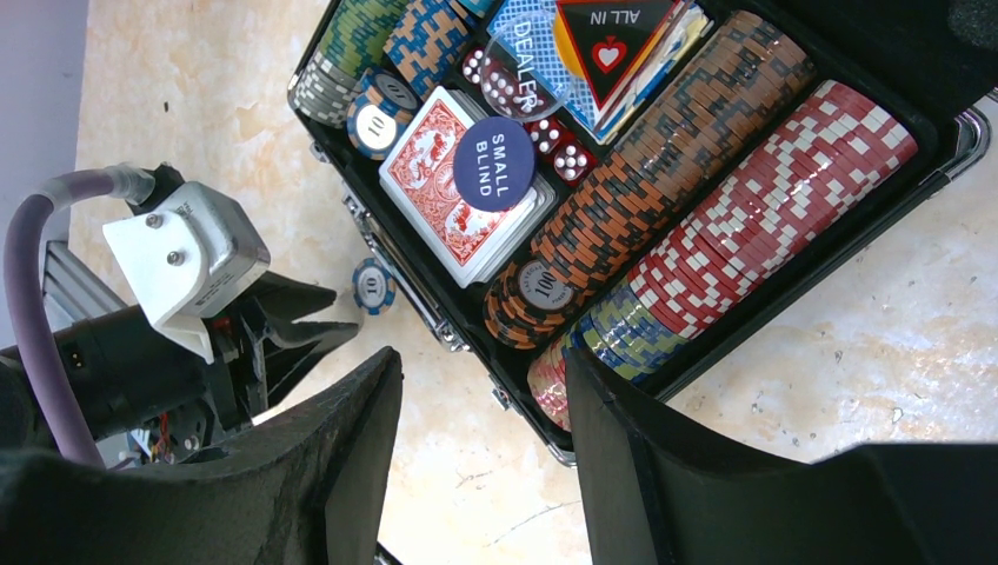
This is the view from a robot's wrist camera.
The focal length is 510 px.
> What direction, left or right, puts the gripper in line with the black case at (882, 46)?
Right.
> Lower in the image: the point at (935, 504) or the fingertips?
The point at (935, 504).
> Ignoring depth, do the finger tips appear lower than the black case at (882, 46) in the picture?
Yes.
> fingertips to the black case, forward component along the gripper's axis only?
About 88 millimetres.
